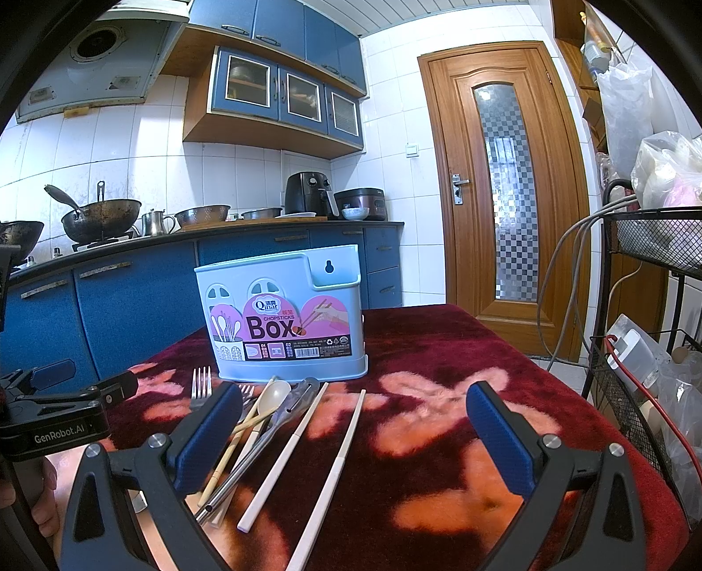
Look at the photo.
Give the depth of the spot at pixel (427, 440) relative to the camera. 16.2 centimetres
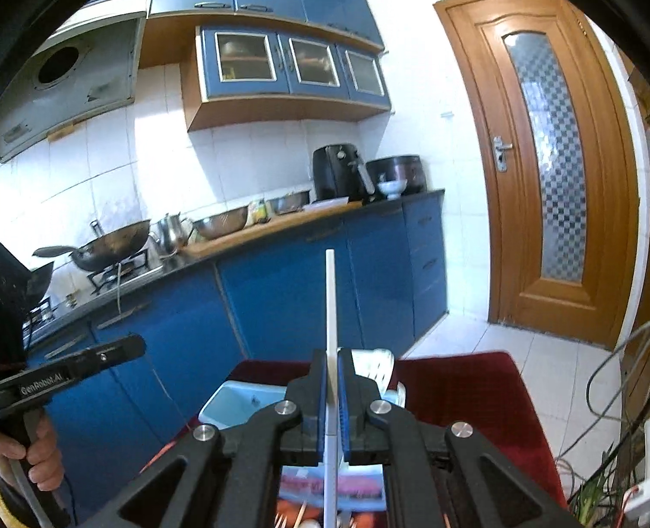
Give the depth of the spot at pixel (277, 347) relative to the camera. 80.4 centimetres
